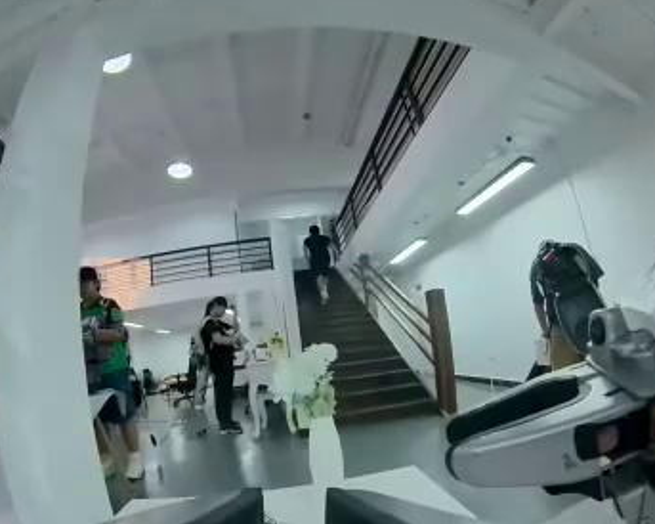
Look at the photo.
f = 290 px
Question: Compute the depth of pixel x=262, y=371 in camera coordinates.
Answer: about 2.52 m

Question: Compute the depth of pixel x=121, y=394 in camera coordinates.
Answer: about 1.47 m

Question: Compute the depth of pixel x=432, y=251 in camera coordinates.
Answer: about 4.85 m

